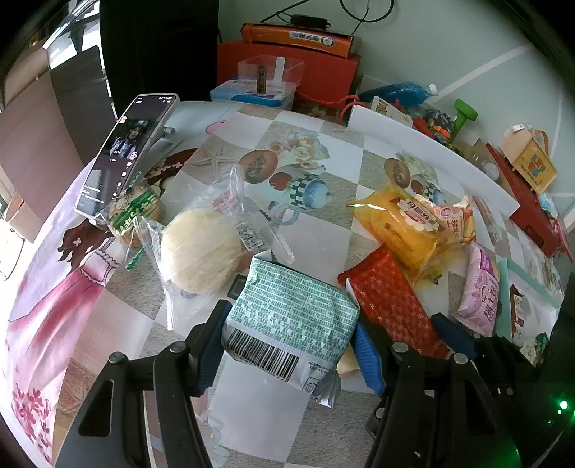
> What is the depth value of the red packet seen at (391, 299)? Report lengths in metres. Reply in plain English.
0.154 m or so.
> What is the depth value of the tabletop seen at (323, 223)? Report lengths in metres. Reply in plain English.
0.195 m or so.
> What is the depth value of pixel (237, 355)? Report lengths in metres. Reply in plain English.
0.089 m or so.
